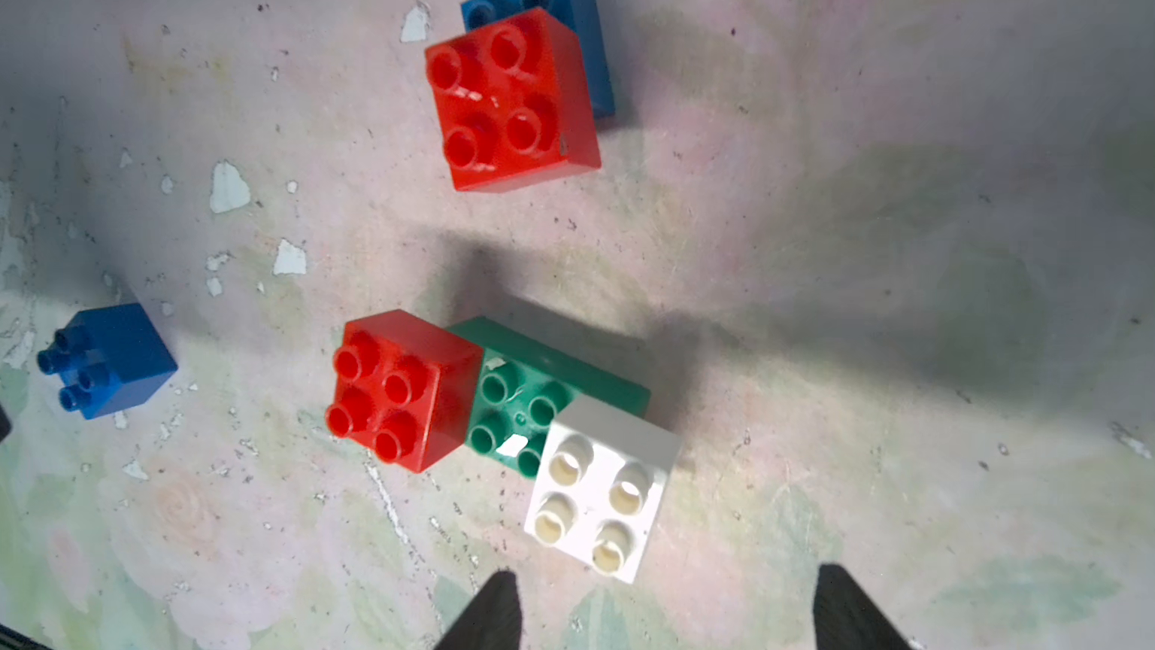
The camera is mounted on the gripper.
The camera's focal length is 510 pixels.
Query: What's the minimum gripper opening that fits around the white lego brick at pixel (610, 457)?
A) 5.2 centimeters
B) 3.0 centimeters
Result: B) 3.0 centimeters
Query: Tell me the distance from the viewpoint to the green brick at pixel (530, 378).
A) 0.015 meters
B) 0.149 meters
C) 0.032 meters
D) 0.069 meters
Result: B) 0.149 meters
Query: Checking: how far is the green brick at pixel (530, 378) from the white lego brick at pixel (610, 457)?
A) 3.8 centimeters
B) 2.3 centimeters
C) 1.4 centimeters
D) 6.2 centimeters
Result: A) 3.8 centimeters
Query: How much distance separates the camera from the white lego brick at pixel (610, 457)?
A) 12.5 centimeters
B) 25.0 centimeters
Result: A) 12.5 centimeters
